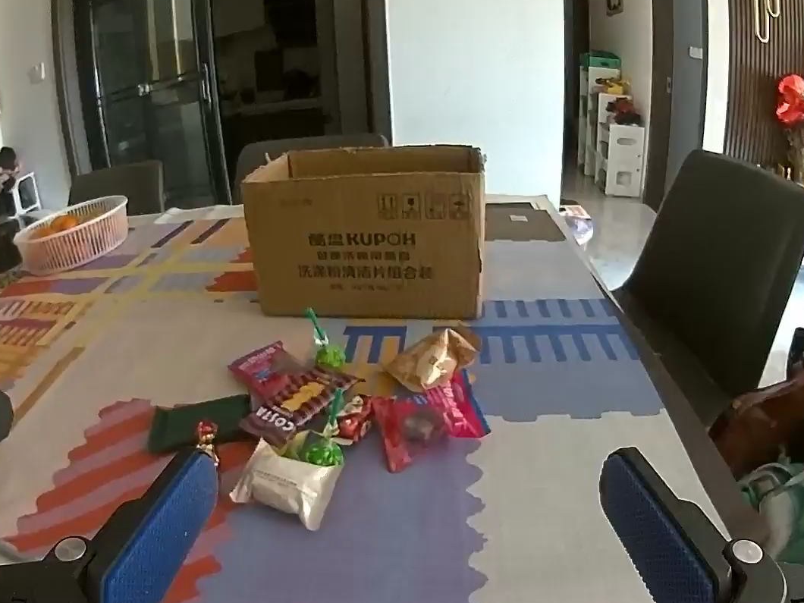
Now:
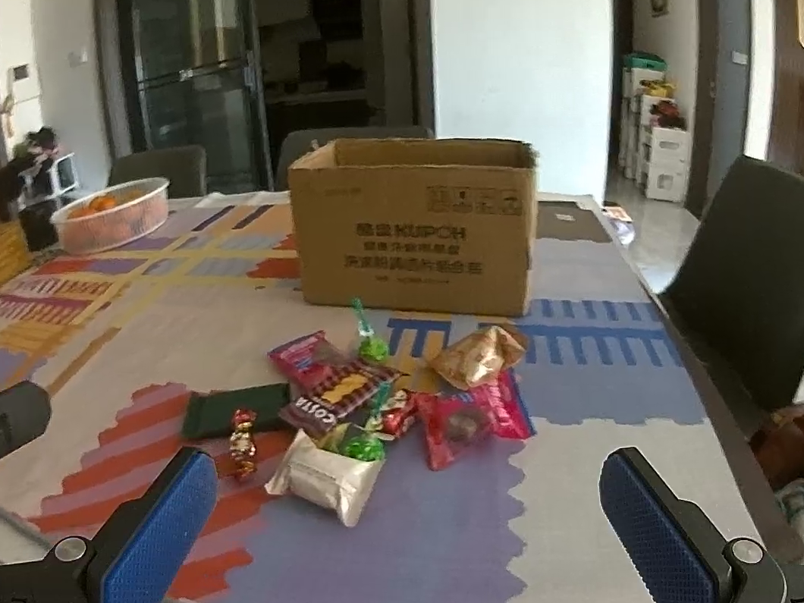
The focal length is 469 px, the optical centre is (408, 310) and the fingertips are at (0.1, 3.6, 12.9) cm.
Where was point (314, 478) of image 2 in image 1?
[276, 484]
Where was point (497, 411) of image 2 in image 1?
[452, 411]
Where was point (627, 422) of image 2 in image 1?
[583, 416]
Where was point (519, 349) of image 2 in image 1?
[471, 350]
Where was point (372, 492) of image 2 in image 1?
[333, 496]
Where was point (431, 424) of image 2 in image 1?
[387, 427]
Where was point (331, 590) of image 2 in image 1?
[297, 592]
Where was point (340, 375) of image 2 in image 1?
[298, 384]
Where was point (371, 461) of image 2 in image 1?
[330, 466]
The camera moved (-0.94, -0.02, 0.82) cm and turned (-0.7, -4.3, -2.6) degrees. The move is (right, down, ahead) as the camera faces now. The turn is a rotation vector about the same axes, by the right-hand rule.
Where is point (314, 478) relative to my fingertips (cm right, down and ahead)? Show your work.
Match in image 1: (276, 484)
Lens distortion: too large to triangulate
Estimated depth ≈ 26.1 cm
Right of the camera ≈ -5.6 cm
Down from the camera ≈ 9.9 cm
From the fingertips = (right, down, depth) - fingertips = (-5.6, 9.9, 26.1) - (0.1, 3.6, 12.9) = (-5.7, 6.3, 13.2) cm
Between the fingers? no
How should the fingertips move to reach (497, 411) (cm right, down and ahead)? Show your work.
Match in image 1: (452, 411)
Lens distortion: too large to triangulate
Estimated depth ≈ 29.9 cm
Right of the camera ≈ 5.9 cm
Down from the camera ≈ 6.6 cm
From the fingertips = (right, down, depth) - fingertips = (5.9, 6.6, 29.9) - (0.1, 3.6, 12.9) = (5.8, 3.0, 17.0) cm
Between the fingers? no
